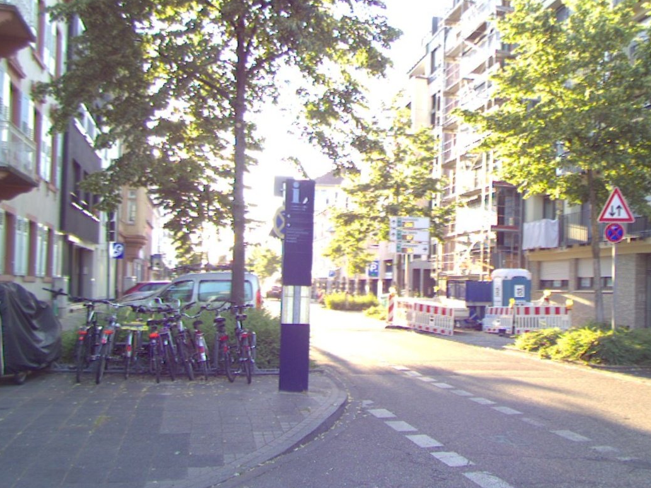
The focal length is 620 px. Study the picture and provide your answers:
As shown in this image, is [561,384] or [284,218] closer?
[284,218]

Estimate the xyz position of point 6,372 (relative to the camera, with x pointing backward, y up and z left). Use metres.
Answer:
(-9.10, -1.75, 4.47)

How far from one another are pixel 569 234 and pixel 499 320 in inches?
236

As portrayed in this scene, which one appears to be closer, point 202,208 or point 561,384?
point 561,384

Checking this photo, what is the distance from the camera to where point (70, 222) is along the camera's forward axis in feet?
85.0

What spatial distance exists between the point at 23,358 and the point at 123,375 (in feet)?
4.28

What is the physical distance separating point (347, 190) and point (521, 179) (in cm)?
1767

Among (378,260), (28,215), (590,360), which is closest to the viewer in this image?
(590,360)

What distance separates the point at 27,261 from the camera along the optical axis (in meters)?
20.4

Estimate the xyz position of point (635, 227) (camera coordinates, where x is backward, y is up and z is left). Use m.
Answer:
(-20.80, 0.54, -10.79)

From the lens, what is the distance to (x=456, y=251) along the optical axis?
113 feet

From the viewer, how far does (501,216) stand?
98.2ft

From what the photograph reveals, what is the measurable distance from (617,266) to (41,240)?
20516 millimetres

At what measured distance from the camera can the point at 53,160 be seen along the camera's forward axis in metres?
23.3

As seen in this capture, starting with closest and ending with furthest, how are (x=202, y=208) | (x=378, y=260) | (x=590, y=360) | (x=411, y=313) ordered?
1. (x=590, y=360)
2. (x=411, y=313)
3. (x=202, y=208)
4. (x=378, y=260)

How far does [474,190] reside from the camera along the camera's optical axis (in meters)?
32.2

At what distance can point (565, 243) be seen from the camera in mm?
24949

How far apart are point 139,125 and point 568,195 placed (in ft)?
34.1

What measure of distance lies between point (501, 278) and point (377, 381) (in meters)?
14.1

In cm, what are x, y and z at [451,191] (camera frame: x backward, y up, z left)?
(-3315, 269, -683)

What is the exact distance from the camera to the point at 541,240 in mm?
26123

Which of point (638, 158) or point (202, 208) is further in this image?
point (202, 208)

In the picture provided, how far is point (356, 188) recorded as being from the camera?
31.3 m
